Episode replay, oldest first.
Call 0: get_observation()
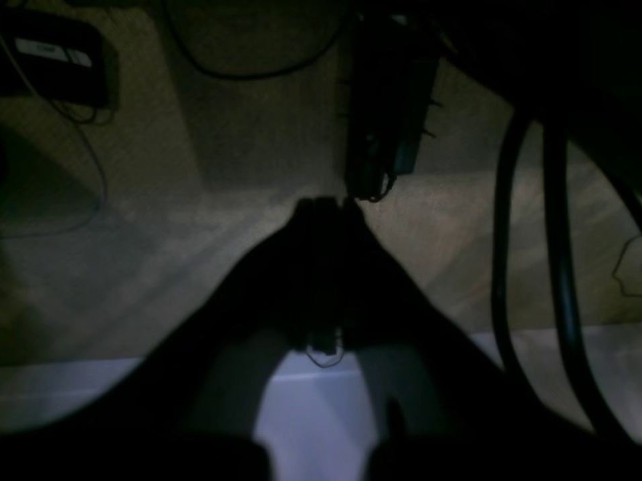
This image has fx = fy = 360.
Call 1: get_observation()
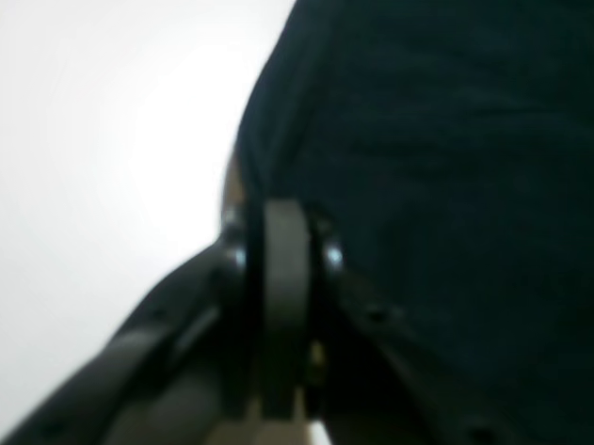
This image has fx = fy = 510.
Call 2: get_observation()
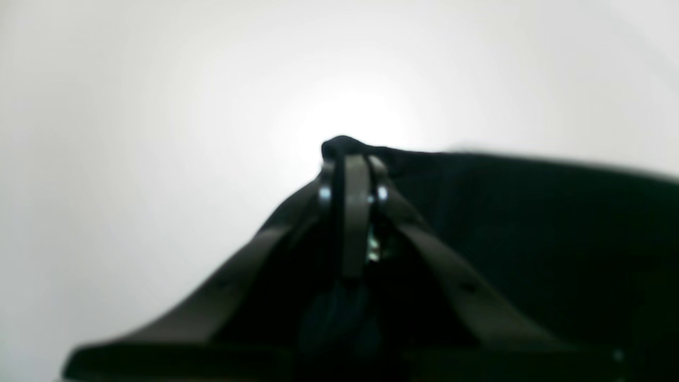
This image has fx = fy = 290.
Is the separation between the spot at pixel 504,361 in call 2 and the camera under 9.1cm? Yes.
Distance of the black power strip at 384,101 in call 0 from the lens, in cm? 55.4cm.
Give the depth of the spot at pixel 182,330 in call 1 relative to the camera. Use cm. 7.9cm.
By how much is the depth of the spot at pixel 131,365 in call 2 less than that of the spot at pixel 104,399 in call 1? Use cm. 2.3cm.
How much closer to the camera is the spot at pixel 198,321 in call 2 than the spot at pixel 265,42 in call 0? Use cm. 46.6cm.
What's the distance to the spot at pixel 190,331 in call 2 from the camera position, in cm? 5.0cm.
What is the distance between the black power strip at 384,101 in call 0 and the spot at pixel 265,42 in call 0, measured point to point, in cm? 19.3cm.
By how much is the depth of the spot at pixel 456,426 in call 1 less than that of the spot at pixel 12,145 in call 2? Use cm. 8.6cm.
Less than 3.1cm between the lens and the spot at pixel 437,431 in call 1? No.
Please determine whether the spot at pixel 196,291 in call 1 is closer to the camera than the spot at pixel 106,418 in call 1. No.
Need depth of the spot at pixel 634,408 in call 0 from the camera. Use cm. 104.7cm.
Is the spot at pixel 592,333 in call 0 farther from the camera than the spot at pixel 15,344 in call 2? Yes.
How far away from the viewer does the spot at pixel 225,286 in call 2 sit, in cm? 6.1cm.
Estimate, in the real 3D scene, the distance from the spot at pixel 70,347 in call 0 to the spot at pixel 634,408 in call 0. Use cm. 167.5cm.
